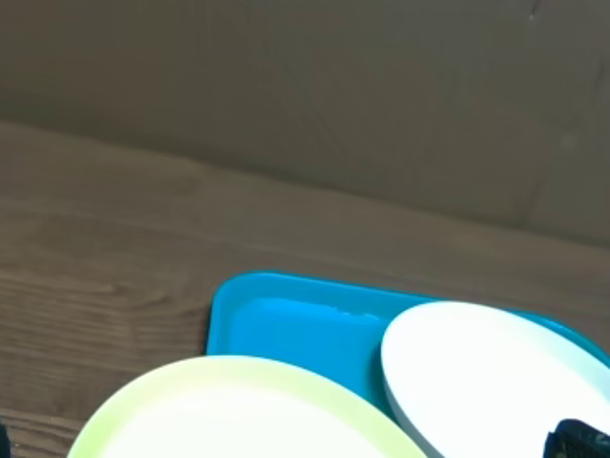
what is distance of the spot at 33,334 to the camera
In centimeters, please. The depth is 32.4 centimeters.
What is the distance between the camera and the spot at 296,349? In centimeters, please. It's about 36.8 centimeters away.
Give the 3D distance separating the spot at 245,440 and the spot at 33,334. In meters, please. That's roughly 0.149 meters.
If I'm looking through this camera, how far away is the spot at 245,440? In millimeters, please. Depth: 273 millimeters.
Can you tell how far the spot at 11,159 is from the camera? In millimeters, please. Around 505 millimeters.
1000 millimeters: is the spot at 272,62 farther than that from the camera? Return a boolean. false
